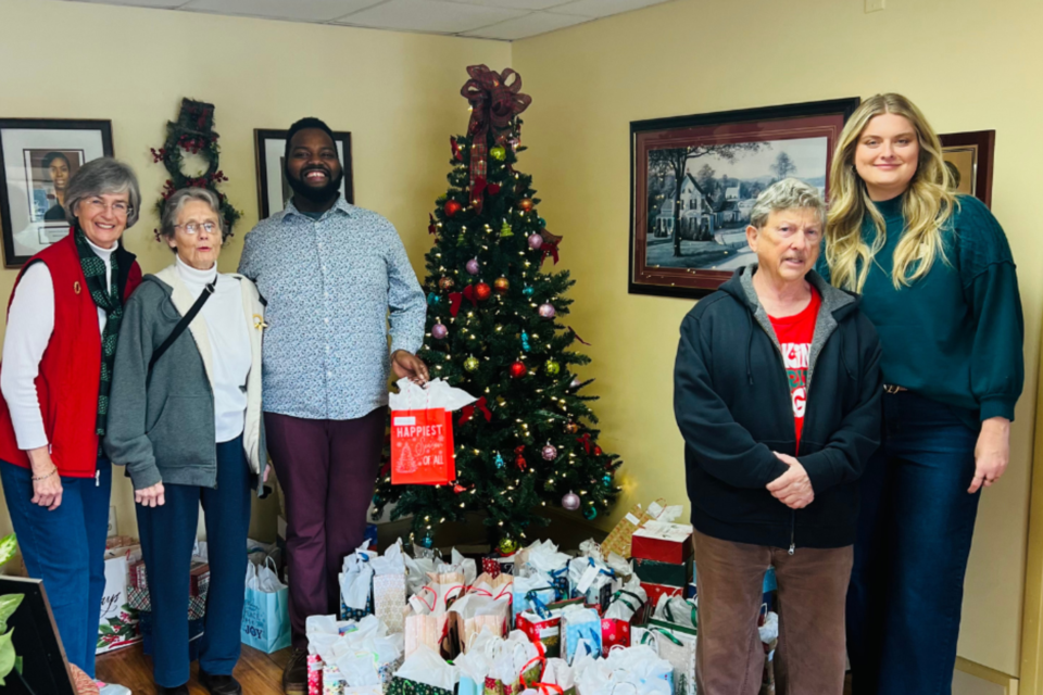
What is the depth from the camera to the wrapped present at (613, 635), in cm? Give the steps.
Edges: (605, 617), (605, 657)
Real size across the view ≈ 12.1 cm
Size in the image = 657 - 617 = 40 px
Focal length ≈ 870 px
Distance = focal length * real size / size in the image = 870 * 12.1 / 40 = 263.2 cm
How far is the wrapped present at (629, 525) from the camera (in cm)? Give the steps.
Edges: (661, 499), (621, 556)
Real size across the view ≈ 26.5 cm
Size in the image = sqrt((661 - 621)^2 + (556 - 499)^2) = 70 px
Distance = focal length * real size / size in the image = 870 * 26.5 / 70 = 329.4 cm
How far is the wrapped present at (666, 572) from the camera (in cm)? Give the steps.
Edges: (634, 571), (691, 571)
Real size across the view ≈ 19.8 cm
Size in the image = 691 - 634 = 57 px
Distance = focal length * real size / size in the image = 870 * 19.8 / 57 = 302.2 cm
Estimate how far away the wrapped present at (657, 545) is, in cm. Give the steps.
Edges: (631, 542), (691, 542)
Real size across the view ≈ 20.8 cm
Size in the image = 691 - 631 = 60 px
Distance = focal length * real size / size in the image = 870 * 20.8 / 60 = 301.6 cm
